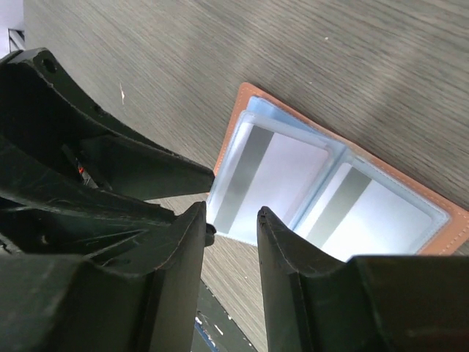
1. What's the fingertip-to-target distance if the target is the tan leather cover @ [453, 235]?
It's 0.112 m.
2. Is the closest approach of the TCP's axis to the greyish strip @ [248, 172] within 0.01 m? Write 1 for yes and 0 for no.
0
